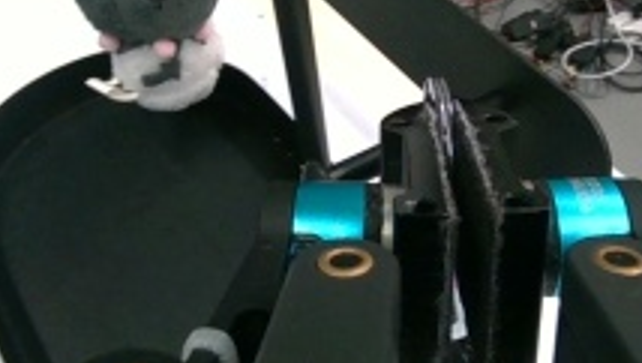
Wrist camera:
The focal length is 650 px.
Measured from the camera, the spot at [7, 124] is 348 millimetres away.
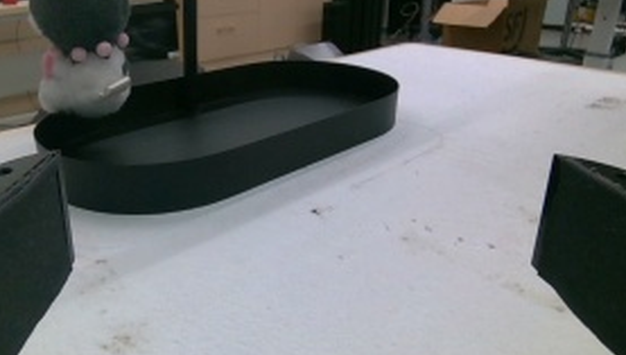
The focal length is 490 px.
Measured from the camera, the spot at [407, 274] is 222 millimetres away.
